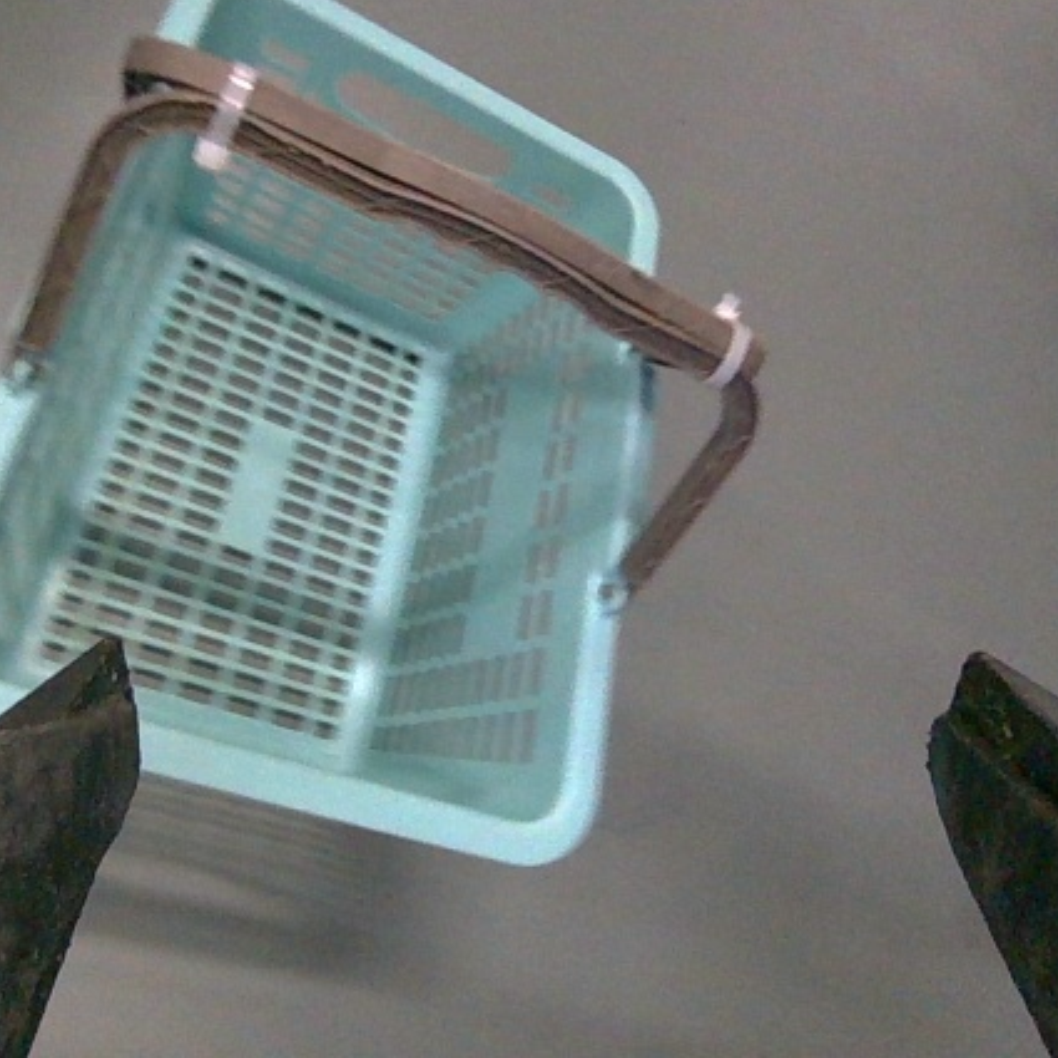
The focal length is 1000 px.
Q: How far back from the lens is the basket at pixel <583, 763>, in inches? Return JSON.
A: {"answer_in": 17.1}
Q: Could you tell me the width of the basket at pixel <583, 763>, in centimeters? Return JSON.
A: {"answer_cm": 28.0}
